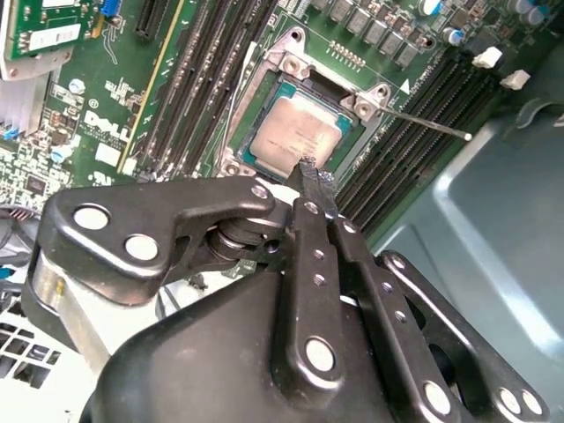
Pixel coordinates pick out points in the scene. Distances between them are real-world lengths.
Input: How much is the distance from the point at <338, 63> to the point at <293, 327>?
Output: 15.9 centimeters
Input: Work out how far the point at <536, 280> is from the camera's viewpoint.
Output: 14.1 centimeters
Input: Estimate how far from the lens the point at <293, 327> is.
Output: 6.4 centimeters
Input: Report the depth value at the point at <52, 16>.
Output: 12.9 centimeters
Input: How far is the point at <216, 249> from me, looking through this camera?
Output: 10.9 centimeters
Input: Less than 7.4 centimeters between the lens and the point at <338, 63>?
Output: no
